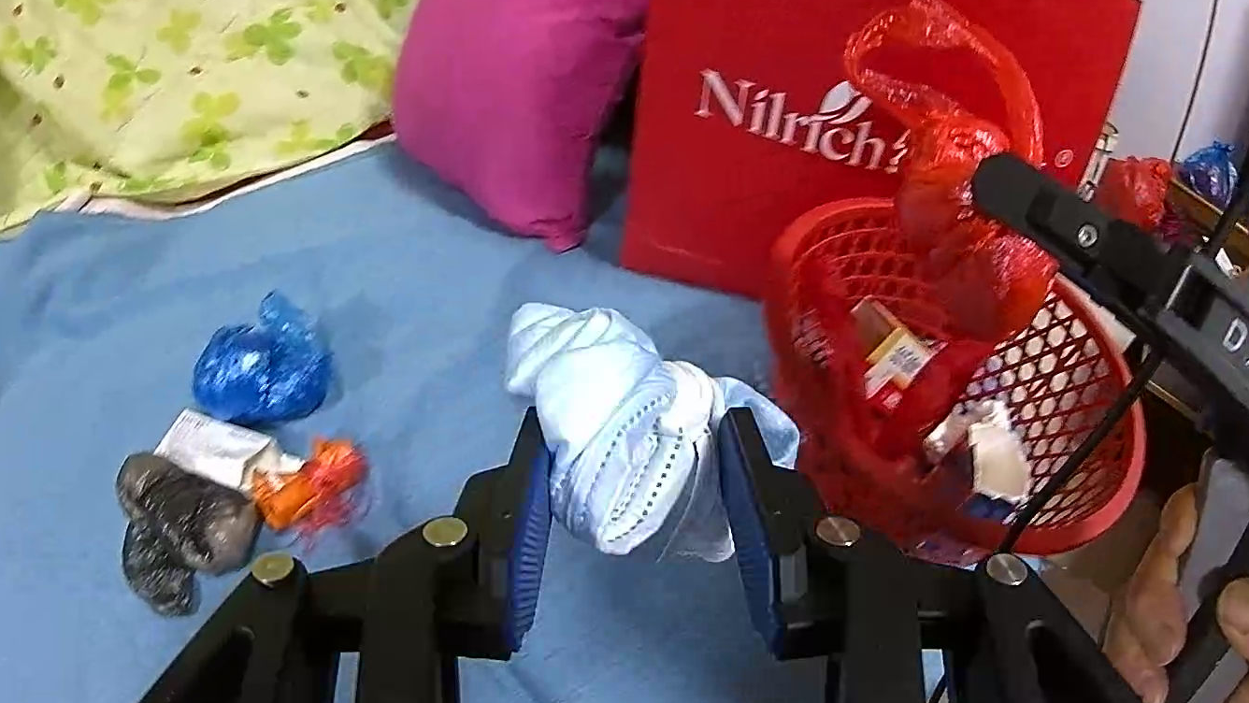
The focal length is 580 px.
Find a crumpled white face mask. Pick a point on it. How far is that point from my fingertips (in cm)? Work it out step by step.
Where the fingertips would meet: at (631, 426), depth ≈ 13.1 cm
Crumpled white face mask: at (625, 431), depth ≈ 11.1 cm
Forward = object depth - fingertip depth = 11.1 - 13.1 = -2.0 cm
Right of the fingertips ≈ -0.1 cm
Down from the fingertips ≈ -0.4 cm
Distance = sqrt(forward^2 + right^2 + down^2) = sqrt((-2.0)^2 + (-0.1)^2 + (-0.4)^2) = 2.0 cm
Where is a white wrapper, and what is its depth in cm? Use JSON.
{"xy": [209, 445], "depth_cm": 28.3}
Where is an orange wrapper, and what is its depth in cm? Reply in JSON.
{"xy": [312, 482], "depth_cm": 27.4}
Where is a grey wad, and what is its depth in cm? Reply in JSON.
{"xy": [177, 524], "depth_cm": 22.3}
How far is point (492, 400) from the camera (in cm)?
36.7
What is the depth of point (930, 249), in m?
0.160
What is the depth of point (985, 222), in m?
0.143
